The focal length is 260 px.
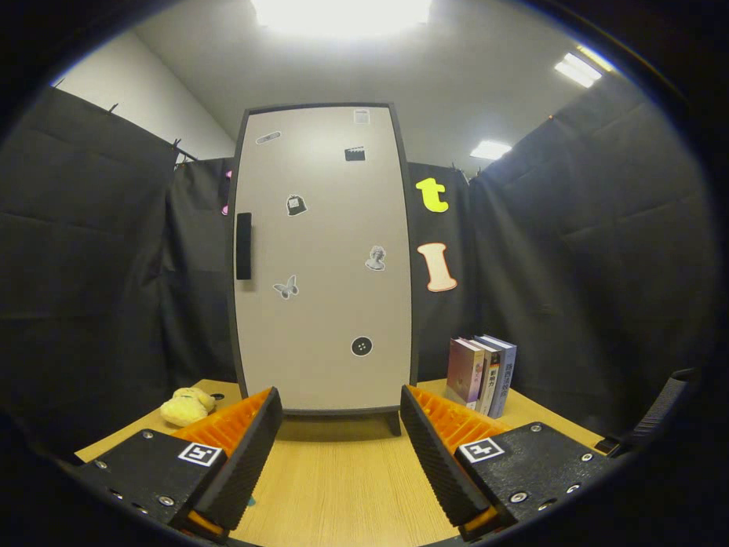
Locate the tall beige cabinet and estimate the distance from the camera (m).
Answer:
(322, 257), 0.468 m

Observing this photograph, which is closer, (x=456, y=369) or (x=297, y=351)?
(x=297, y=351)

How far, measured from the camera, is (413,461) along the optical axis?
0.371 meters

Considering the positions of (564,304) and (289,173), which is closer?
(289,173)

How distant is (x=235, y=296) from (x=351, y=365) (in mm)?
271

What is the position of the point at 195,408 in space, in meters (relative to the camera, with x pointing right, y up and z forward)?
(-0.384, -0.357, 0.417)

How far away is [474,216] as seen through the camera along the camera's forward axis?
1329 mm

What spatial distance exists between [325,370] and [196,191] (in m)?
1.342

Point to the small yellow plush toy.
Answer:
(187, 406)

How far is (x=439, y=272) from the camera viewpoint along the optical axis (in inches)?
52.99

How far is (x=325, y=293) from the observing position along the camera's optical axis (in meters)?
0.466

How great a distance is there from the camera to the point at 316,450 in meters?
0.418

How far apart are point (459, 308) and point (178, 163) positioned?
1954 millimetres

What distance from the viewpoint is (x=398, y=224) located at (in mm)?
487

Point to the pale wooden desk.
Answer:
(337,476)

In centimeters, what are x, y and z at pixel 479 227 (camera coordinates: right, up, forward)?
(62.6, 28.4, 127.7)

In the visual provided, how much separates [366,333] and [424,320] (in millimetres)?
882

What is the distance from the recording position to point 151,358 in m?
0.885

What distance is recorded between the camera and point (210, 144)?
2.240 metres
